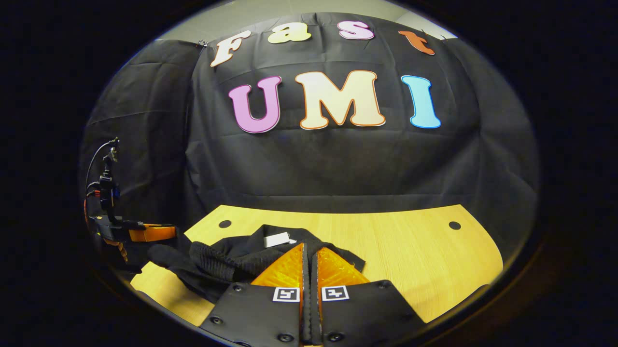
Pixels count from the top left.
Give me the range from the camera to pixel 309,145.
A) 25.6 inches B) 51.8 inches C) 104.9 inches
Answer:
A
Given 5 inches, is pixel 345,272 nearer the camera than that?
A) No B) Yes
Answer:
B
I want to know how far pixel 182,127 is from the camera.
A) 24.6 inches B) 14.7 inches
Answer:
A
How far is it from pixel 245,251 over to pixel 345,272?
A) 3.5 inches B) 1.8 inches C) 6.9 inches D) 13.3 inches
Answer:
D
What margin of depth does pixel 300,162 have over pixel 245,251?
A) 22.9 inches B) 13.2 inches
Answer:
B
depth from camera for pixel 302,149
A) 12.3 inches B) 26.1 inches
Answer:
B
How far is pixel 202,126 to pixel 300,162?
A) 24.2 inches B) 52.3 inches
Answer:
A
Say the depth of pixel 202,126.
A) 26.7 inches B) 200.6 inches C) 52.3 inches D) 102.4 inches
Answer:
A
